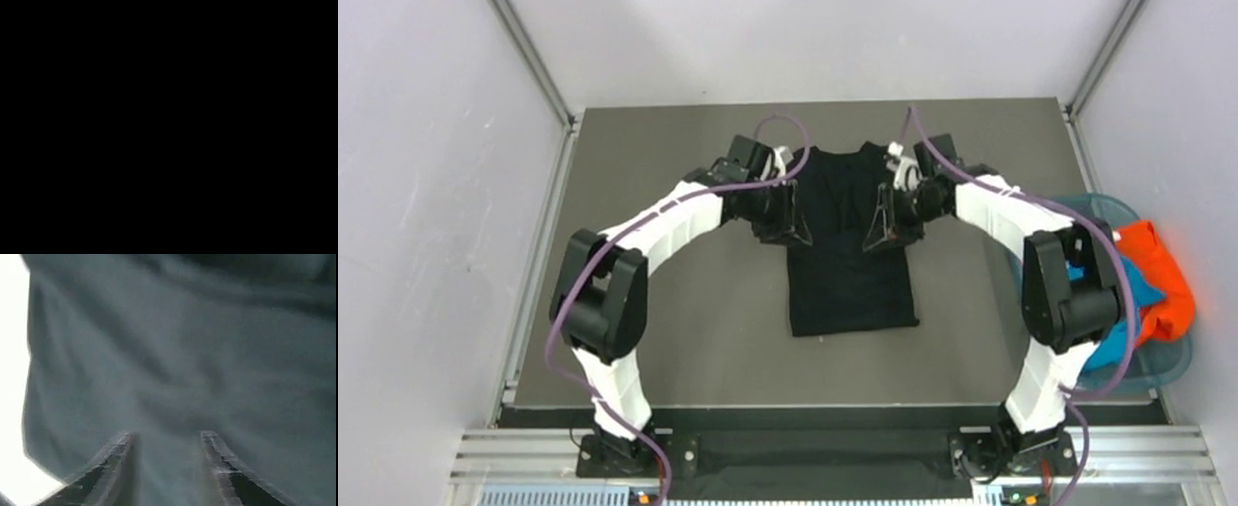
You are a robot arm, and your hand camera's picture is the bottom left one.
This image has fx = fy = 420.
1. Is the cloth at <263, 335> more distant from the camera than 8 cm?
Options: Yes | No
Yes
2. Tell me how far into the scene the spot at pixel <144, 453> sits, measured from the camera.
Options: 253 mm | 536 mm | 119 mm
253 mm
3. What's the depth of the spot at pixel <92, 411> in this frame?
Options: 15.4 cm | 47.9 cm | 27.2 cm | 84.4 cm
27.2 cm
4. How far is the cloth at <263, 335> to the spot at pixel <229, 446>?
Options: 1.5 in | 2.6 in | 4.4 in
2.6 in
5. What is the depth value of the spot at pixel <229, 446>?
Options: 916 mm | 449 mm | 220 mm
220 mm
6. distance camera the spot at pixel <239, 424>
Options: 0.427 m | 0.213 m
0.213 m
